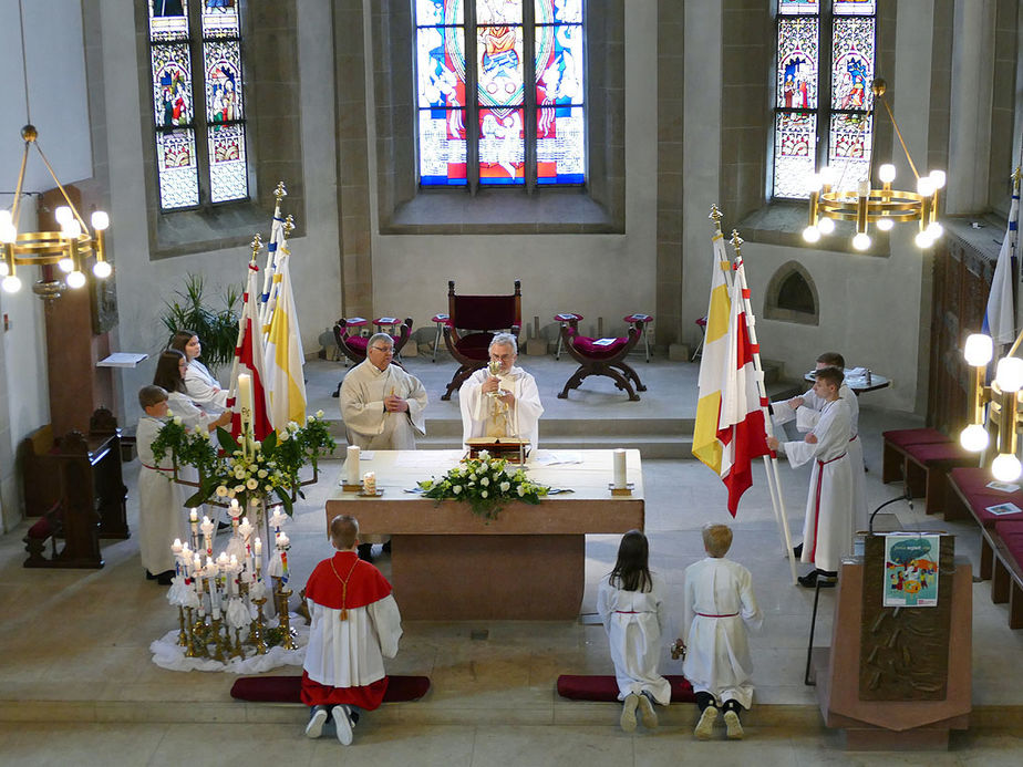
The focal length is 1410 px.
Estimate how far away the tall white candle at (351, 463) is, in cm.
939.1
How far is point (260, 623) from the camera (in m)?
9.047
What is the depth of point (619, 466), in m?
9.227
